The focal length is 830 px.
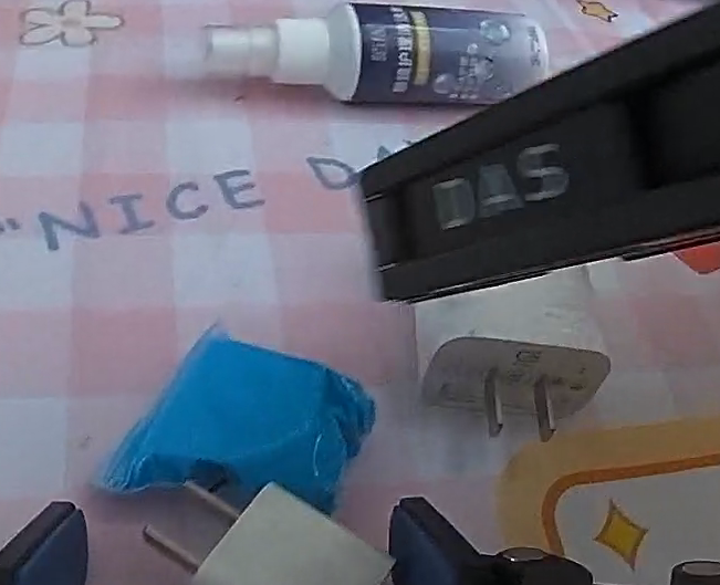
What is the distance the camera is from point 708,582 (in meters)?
0.091

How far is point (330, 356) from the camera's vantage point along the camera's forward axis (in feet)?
0.666

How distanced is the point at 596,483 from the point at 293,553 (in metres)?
0.087

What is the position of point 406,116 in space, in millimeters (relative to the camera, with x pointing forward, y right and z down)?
(277, 17, -60)

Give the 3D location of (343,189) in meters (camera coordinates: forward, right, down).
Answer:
(0.246, -0.005, -0.031)

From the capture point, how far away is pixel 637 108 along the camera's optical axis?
0.072m

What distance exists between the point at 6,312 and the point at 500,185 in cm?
15.0

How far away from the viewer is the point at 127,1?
30.2cm

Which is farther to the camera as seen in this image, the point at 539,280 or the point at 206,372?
the point at 539,280

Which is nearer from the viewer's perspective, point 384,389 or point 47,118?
point 384,389

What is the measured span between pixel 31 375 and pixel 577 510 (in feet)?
0.436

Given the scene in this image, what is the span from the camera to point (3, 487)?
0.162 meters

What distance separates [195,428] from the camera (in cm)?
15.9

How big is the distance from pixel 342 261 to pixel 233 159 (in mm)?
51

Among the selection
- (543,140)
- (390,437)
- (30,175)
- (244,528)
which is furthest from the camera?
(30,175)

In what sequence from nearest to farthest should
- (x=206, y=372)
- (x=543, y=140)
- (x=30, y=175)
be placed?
(x=543, y=140) → (x=206, y=372) → (x=30, y=175)

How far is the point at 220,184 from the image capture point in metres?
0.238

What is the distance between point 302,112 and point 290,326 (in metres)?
0.092

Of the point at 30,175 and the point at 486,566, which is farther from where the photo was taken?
the point at 30,175

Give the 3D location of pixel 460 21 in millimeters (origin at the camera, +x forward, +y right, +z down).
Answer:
(267, 35, -91)

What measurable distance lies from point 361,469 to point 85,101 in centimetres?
15.3

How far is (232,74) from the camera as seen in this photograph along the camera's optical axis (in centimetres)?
27.6

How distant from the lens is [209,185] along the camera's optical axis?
23.7 cm
